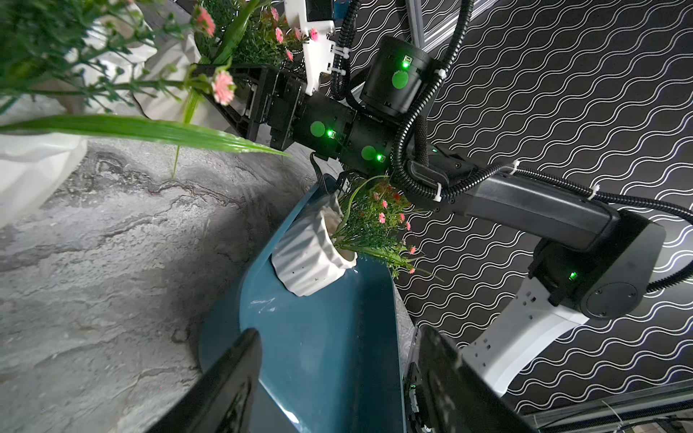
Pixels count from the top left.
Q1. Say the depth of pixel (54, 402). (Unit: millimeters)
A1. Roughly 123 mm.

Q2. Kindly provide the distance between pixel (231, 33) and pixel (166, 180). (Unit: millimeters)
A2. About 144 mm.

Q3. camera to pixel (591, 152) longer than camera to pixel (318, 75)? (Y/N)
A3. Y.

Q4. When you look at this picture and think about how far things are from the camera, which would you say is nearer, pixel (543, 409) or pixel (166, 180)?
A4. Pixel (166, 180), I think.

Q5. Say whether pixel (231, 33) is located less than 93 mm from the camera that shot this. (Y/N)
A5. N.

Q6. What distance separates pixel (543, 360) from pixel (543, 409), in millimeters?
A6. 106 mm

